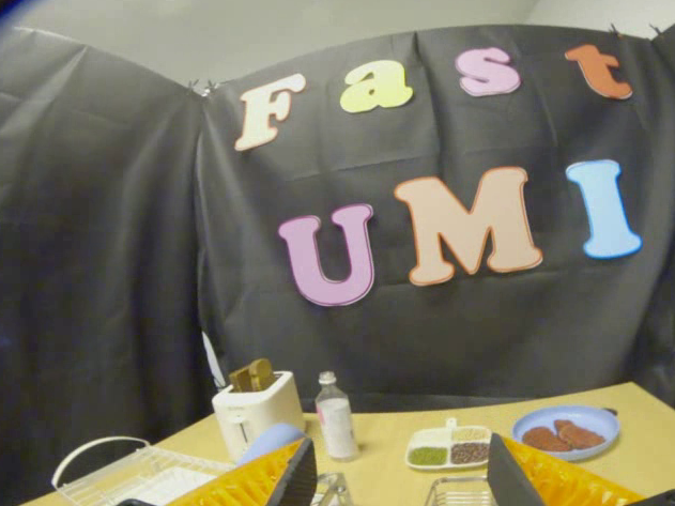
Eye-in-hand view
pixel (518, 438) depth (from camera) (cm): 47.0
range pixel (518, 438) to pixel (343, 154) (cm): 98.8
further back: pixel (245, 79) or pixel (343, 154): pixel (245, 79)
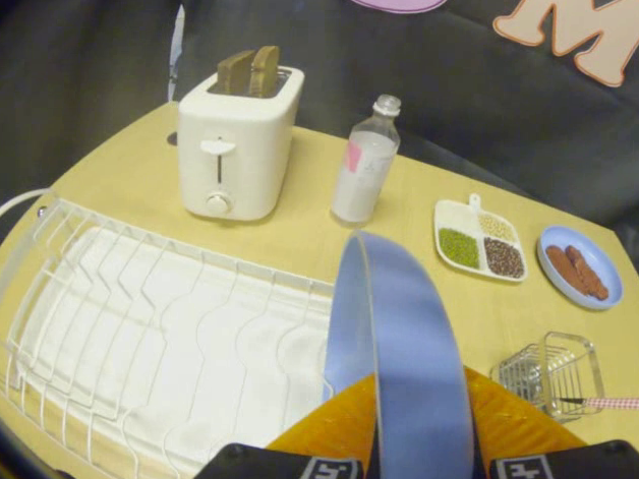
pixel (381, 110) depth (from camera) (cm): 34.9
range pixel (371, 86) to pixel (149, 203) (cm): 56.5
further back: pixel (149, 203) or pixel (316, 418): pixel (149, 203)
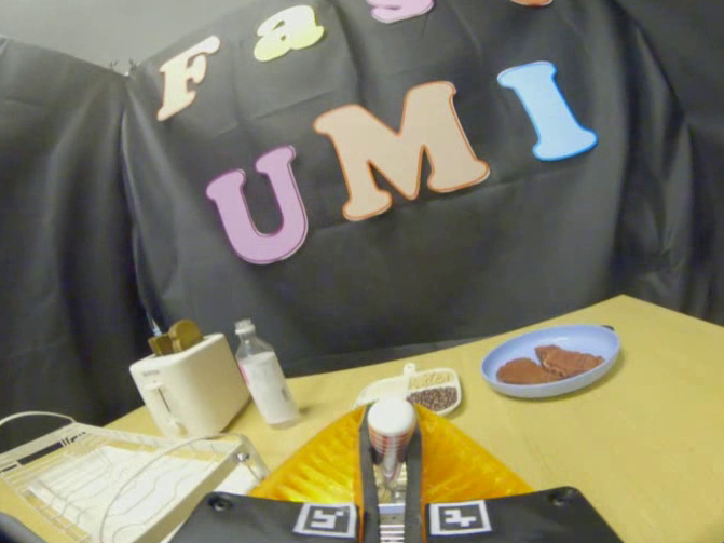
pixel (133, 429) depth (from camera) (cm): 54.2
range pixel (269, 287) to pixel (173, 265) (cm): 35.2
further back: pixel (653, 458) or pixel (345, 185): pixel (345, 185)
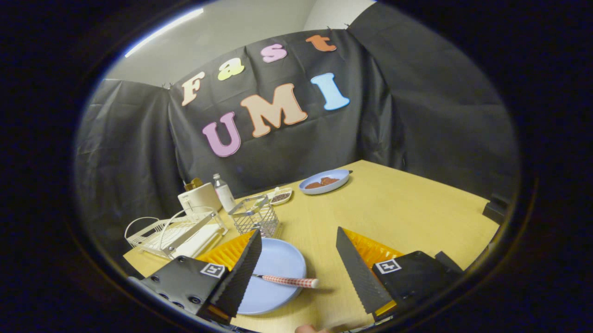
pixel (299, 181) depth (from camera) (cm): 74.4
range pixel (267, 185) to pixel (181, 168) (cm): 75.5
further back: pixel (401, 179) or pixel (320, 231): pixel (401, 179)
